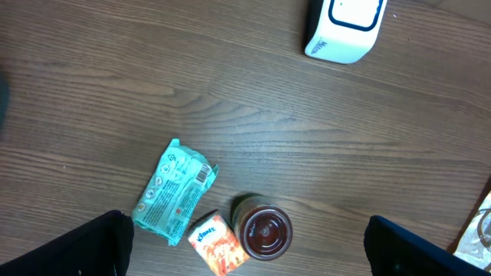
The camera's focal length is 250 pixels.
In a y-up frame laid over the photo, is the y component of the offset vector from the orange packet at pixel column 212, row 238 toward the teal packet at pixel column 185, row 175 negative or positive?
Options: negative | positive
positive
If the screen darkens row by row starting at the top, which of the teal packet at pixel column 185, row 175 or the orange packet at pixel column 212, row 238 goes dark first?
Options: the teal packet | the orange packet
the teal packet
